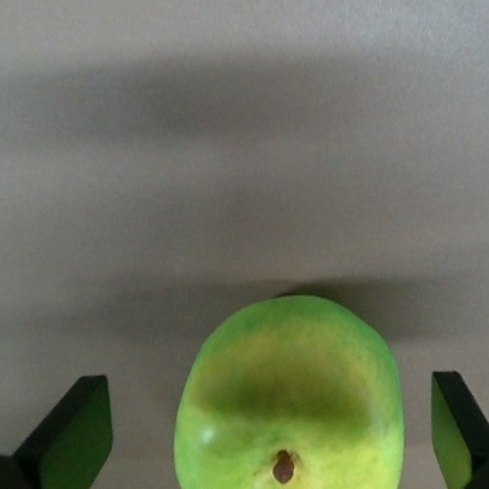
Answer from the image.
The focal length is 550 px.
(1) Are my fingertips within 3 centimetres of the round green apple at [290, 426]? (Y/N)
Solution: Y
